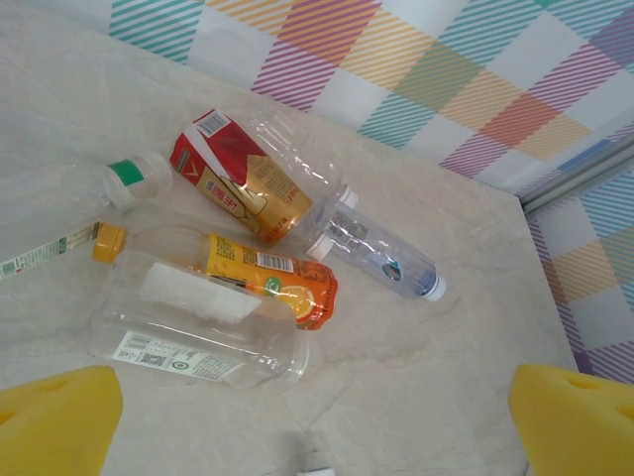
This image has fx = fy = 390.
| L/R of the orange-label bottle @ (x=268, y=283) w.r.t. gripper | left |
| the plastic bottles @ (x=239, y=182) z distance from camera (centimetres) | 36.5 |
| side offset from the fingertips to the plastic bottles @ (x=239, y=182) (centimetres) | 6.8 to the left |
| fingertip advance needed to reach the orange-label bottle @ (x=268, y=283) (centimetres) | 21.2 |
